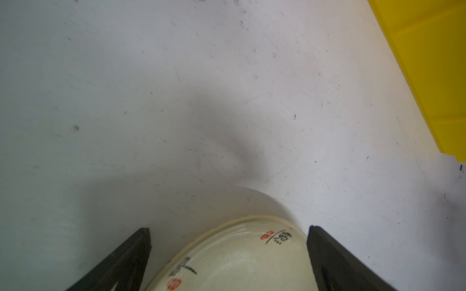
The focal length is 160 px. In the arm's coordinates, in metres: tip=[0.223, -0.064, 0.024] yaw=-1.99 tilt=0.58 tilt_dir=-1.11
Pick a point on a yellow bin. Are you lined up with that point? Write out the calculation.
Yellow bin: pixel (423, 25)
Going straight down, the gripper lands at: (216, 221)
Gap right in the picture ≈ 0.212 m
Gap up in the picture ≈ 0.159 m
Picture right, in the arm's axes = (cos(yaw), sin(yaw)) = (cos(-1.99), sin(-1.99)) = (-0.407, -0.913)
Picture up, in the arm's axes = (-sin(yaw), cos(yaw)) = (0.913, -0.407)
Move = gap right × picture right + gap up × picture up = 0.212 × (-0.407, -0.913) + 0.159 × (0.913, -0.407) = (0.059, -0.258) m
Goal = tip + move = (0.223, -0.064) + (0.059, -0.258) = (0.282, -0.322) m
Length of the move = √(0.059² + (-0.258)²) = 0.265 m
Lined up (within 0.02 m)? 0.265 ≥ 0.02, so no
